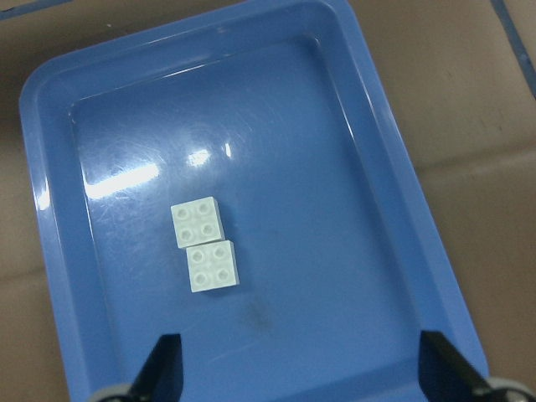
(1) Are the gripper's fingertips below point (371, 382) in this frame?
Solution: no
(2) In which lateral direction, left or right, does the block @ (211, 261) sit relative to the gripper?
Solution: left
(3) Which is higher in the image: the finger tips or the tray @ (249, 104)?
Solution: the tray @ (249, 104)
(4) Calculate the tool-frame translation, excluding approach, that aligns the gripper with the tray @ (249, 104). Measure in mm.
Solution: 28 millimetres to the left / 118 millimetres up
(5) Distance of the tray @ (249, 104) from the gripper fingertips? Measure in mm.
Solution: around 210 millimetres
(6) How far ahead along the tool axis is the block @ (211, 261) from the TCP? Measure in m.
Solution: around 0.113 metres
